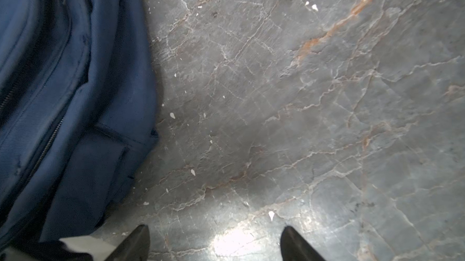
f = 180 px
Would you say the bag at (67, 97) is less than 60 millimetres from the gripper's fingertips? Format: JSON
=> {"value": false}
